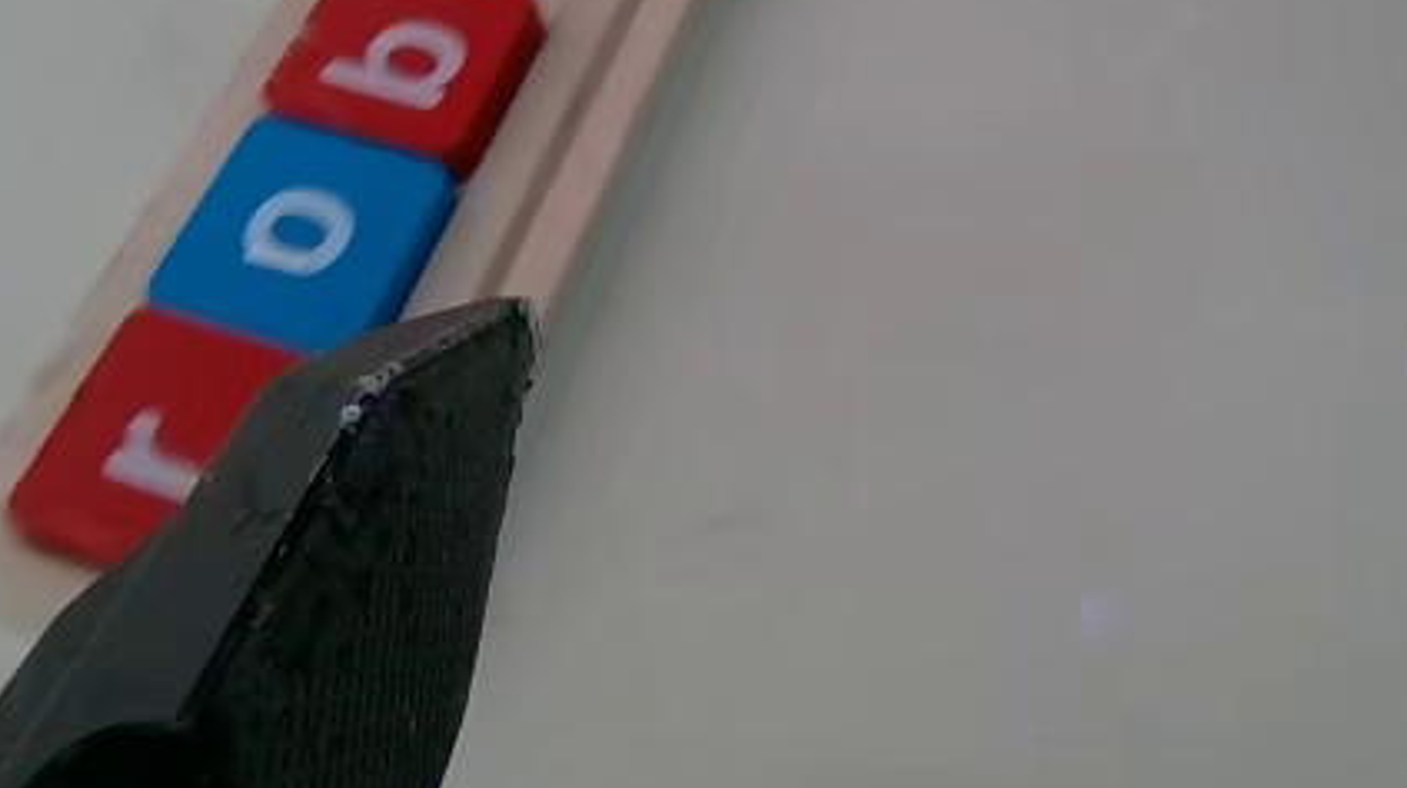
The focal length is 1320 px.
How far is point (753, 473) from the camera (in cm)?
16.6
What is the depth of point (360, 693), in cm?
6.9
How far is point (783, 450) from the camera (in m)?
0.17
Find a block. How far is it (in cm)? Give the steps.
Location: (304, 251)
Edges: (200, 205), (416, 272)
Apparent size = √((416 - 200)² + (272 - 205)²) = 226 px
Actual size ≈ 3.1 cm
Distance = focal length · actual size / apparent size = 1320 · 3.1 / 226 = 18.1 cm
